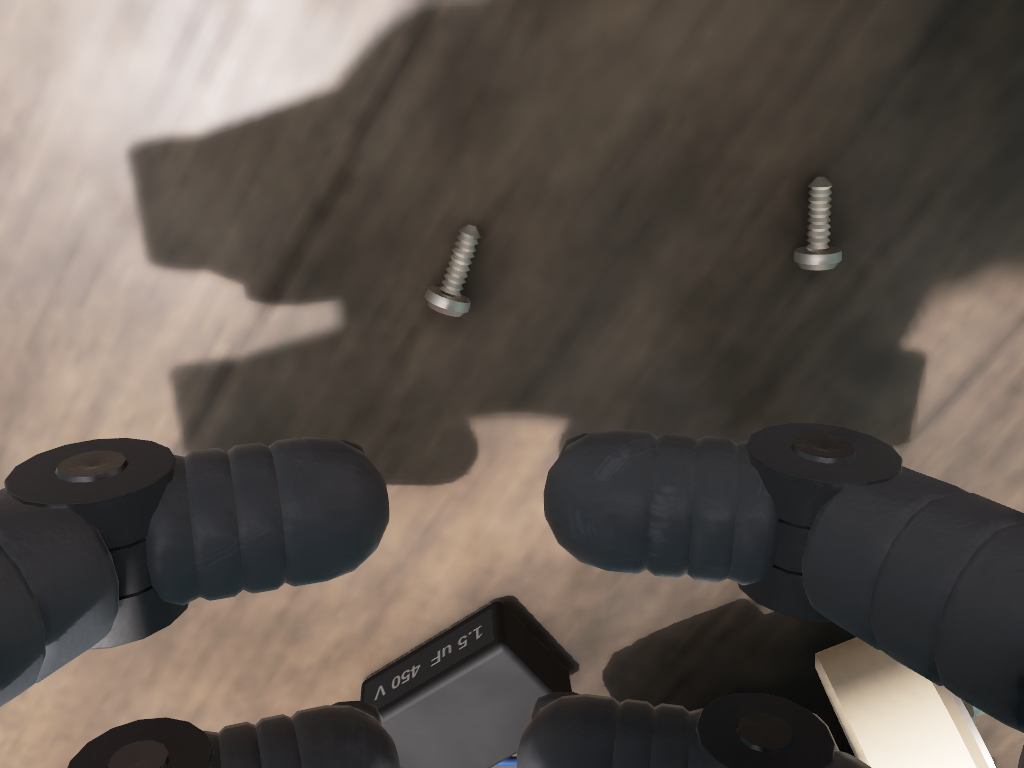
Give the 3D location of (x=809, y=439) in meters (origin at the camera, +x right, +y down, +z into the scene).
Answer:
(0.032, 0.006, 0.105)

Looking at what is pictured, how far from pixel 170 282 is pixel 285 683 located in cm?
9.0

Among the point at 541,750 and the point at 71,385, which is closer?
the point at 541,750

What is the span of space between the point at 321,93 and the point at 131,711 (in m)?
0.134

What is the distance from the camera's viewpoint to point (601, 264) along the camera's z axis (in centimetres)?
16.4

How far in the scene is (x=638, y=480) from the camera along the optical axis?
0.338ft

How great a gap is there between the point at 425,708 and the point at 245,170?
0.106 m

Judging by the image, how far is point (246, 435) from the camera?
17.4 cm

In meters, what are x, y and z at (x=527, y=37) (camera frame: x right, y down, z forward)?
(0.002, -0.052, 0.146)

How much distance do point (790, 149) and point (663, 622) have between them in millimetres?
99

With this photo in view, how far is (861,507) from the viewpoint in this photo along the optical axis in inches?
3.71

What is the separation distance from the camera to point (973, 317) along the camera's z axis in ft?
0.571

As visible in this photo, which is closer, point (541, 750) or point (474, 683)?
point (541, 750)

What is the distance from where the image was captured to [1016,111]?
15.7 centimetres

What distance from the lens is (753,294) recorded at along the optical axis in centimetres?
16.9

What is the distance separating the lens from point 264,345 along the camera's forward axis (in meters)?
0.166

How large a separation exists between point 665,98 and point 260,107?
0.204ft

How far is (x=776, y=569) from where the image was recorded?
10.2 cm

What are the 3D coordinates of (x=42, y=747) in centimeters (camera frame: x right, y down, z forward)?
(-9.9, 7.6, 20.5)

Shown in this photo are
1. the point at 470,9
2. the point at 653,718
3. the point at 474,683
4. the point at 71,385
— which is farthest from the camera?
the point at 474,683

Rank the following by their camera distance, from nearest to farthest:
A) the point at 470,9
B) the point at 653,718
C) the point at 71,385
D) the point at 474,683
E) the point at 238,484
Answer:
the point at 238,484
the point at 653,718
the point at 470,9
the point at 71,385
the point at 474,683

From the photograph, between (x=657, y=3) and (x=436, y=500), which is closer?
(x=657, y=3)

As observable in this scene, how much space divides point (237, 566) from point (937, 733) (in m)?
0.120
